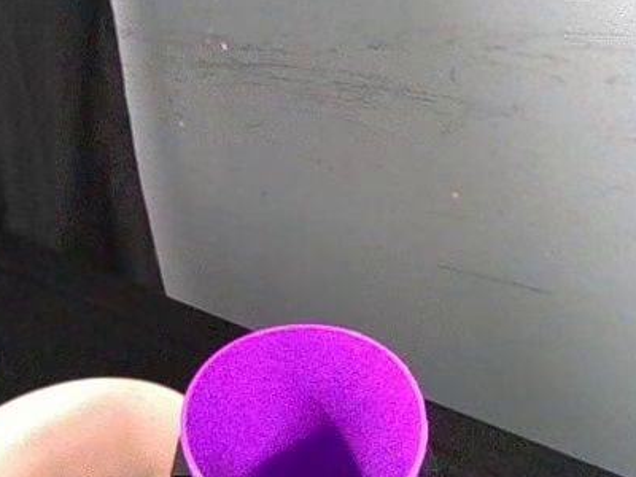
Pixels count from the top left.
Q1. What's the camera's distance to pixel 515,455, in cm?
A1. 40 cm

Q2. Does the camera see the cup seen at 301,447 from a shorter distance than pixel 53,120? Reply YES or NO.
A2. YES

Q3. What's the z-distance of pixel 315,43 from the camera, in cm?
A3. 73 cm

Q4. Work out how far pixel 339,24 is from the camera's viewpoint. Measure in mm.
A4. 706 mm

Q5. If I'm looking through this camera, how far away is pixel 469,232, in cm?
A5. 72 cm

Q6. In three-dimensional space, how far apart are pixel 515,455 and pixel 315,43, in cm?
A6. 51 cm

